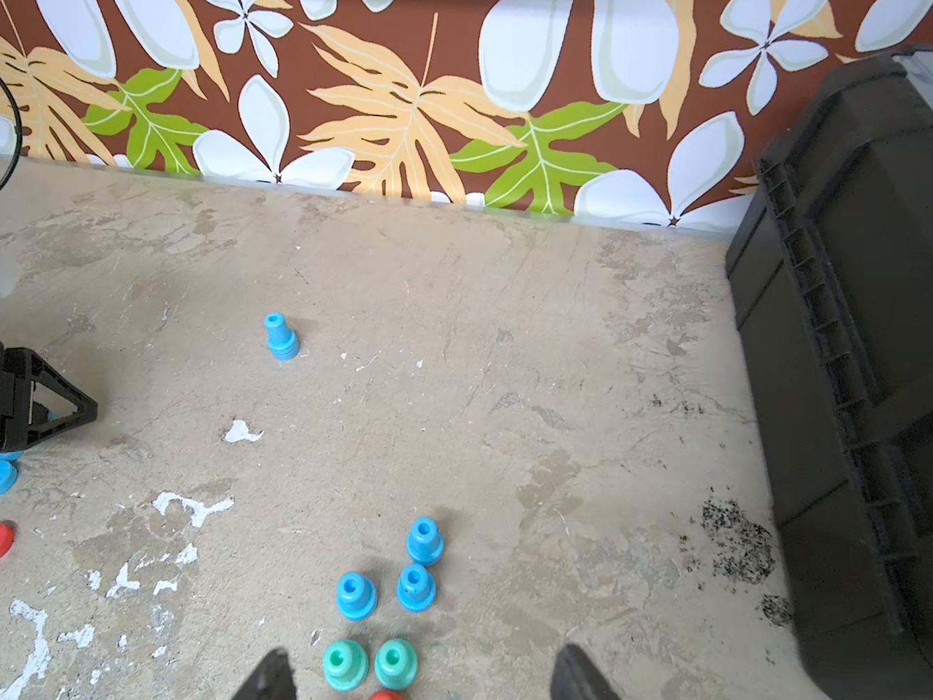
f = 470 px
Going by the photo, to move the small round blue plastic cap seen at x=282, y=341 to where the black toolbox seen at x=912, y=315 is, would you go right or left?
Right.

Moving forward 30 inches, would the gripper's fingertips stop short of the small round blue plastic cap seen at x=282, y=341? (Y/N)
N.

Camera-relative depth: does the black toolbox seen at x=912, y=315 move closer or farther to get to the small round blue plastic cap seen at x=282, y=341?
Farther.

